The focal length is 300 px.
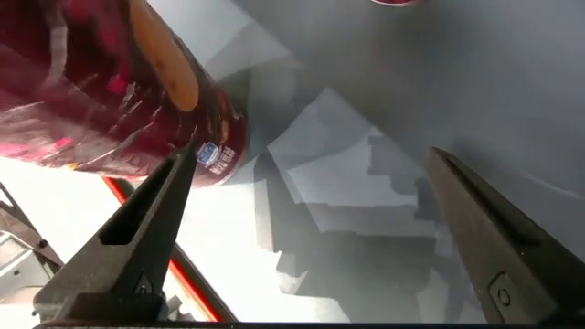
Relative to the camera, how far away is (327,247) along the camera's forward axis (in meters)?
0.185

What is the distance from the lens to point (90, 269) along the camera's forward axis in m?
0.069

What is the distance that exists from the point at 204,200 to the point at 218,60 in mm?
106

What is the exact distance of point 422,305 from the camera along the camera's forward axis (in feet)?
0.567

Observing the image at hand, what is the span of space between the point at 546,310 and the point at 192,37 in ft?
0.822

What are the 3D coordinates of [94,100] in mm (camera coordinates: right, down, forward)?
(-55, -18, 83)

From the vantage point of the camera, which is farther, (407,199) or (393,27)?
(393,27)

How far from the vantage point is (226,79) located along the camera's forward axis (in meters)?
0.222

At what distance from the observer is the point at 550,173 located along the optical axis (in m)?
0.183

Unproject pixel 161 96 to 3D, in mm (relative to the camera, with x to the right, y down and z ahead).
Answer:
(-46, -24, 106)

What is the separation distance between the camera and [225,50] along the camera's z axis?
0.227 meters

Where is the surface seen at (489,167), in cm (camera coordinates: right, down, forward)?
(12.6, 0.3, 18.8)

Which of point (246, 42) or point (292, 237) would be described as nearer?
point (292, 237)

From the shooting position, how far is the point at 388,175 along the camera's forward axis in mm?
193

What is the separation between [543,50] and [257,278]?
0.242m

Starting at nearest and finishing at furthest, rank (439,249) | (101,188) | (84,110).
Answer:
(84,110) < (439,249) < (101,188)

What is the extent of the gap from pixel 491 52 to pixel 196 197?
22.5 cm

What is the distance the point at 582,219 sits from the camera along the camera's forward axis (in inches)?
6.93

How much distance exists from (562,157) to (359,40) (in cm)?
15.1

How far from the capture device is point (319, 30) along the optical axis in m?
0.224

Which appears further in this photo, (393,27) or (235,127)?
(393,27)

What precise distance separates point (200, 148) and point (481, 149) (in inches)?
6.79

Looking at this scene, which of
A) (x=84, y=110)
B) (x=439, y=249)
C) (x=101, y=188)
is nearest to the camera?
(x=84, y=110)
